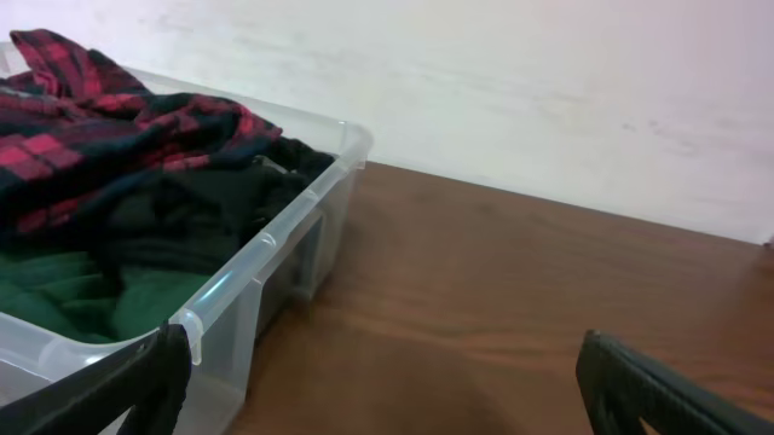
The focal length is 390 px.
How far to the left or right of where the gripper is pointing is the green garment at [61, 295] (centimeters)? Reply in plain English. 15.4 cm left.
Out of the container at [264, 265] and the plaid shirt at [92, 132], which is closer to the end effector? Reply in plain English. The nearer one: the container.
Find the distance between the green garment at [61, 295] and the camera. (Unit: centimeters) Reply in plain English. 18.5 cm, roughly.
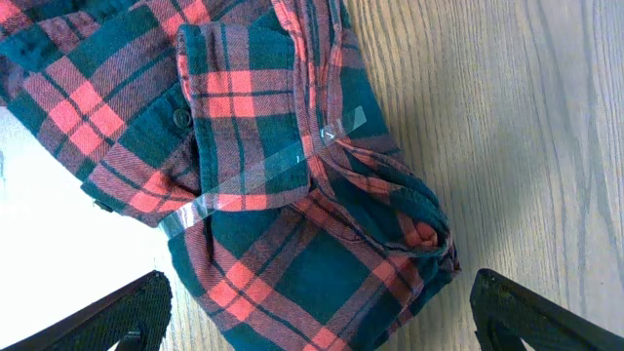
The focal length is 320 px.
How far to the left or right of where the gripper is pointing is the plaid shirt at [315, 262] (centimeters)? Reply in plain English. 0.2 cm right.
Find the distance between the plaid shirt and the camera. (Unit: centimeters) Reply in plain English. 20.6 cm, roughly.
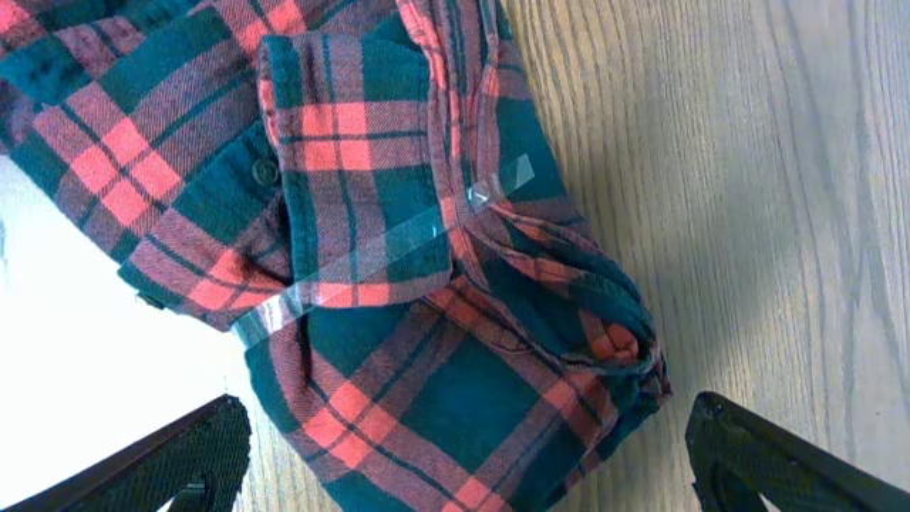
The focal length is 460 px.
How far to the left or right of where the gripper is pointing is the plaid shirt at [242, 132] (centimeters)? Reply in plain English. 8.2 cm left.
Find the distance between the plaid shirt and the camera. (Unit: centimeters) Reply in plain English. 17.8 cm, roughly.
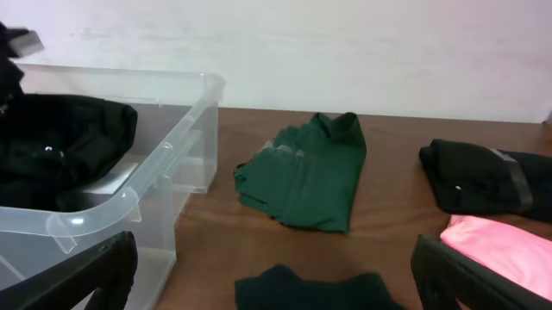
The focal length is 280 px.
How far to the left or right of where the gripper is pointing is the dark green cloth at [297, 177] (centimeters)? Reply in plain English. 2.7 cm right.
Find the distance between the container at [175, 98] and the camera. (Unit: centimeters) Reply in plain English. 38.6 cm, roughly.
